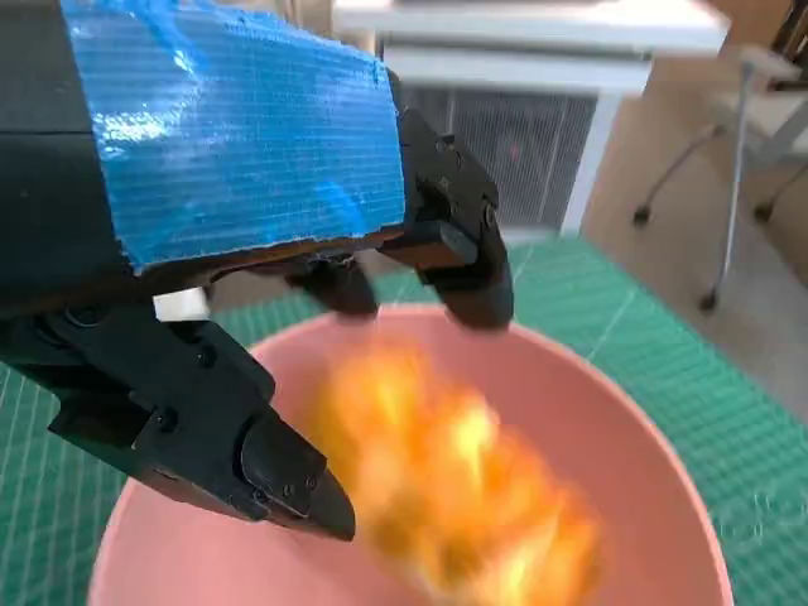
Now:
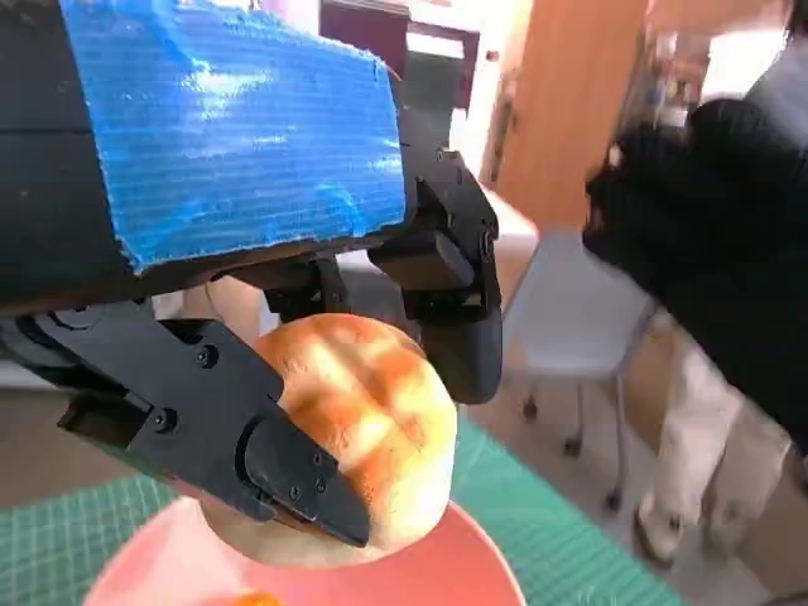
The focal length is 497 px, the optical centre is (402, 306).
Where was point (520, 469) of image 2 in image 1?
[681, 330]
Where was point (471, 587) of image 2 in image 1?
[620, 487]
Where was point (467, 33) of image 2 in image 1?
out of view
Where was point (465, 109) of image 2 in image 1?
out of view
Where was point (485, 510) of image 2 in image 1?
[631, 378]
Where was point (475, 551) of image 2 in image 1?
[631, 444]
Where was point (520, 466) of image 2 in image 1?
[681, 327]
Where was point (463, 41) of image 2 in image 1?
out of view
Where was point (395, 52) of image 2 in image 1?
out of view
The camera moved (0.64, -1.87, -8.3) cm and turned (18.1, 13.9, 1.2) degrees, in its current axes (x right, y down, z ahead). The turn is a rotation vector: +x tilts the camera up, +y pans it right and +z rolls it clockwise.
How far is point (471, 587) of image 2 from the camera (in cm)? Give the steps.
Match in image 1: (620, 487)
Lens distortion: small
With the camera's turn undone = (620, 487) rotated by (-18.1, -13.9, -1.2) degrees = (518, 666)
Shift in y = 666 − 587 = 79 px
Pixels from centre = 666 − 306 = 360 px
Depth = (focal length × move down − pixels from centre × move ahead) ÷ shift = (497 × (-1.87) − 360 × (-8.3)) ÷ 79 = (-929.39 − (-2988)) ÷ 79 = 2058.61 ÷ 79 = 26.1 cm
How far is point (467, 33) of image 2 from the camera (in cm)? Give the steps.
Match in image 1: out of view, so can't triangulate
Depth by eye ≈ 127.6 cm
